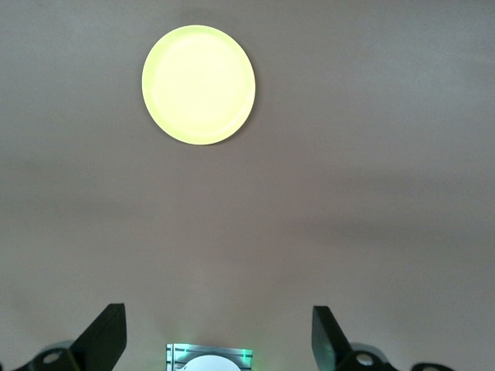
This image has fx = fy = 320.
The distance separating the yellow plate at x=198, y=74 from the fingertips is 17.6 inches.
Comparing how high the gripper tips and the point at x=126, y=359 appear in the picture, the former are higher.
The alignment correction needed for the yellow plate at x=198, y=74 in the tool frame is 2.4 inches left and 8.7 inches up.
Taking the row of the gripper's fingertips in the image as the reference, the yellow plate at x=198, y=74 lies above it.
